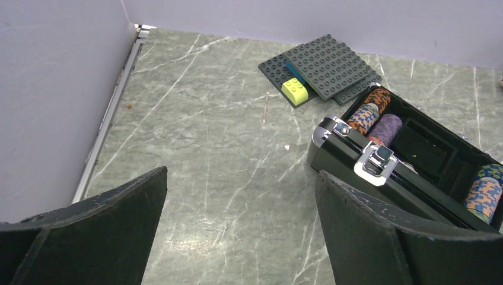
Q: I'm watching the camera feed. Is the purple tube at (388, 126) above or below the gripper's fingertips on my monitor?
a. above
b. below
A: a
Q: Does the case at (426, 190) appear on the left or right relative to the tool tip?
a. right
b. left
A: a
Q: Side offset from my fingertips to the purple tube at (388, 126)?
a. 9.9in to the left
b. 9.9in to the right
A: b
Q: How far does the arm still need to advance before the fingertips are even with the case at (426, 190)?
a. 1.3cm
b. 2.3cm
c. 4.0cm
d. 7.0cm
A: b
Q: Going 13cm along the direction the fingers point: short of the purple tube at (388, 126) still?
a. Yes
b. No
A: a
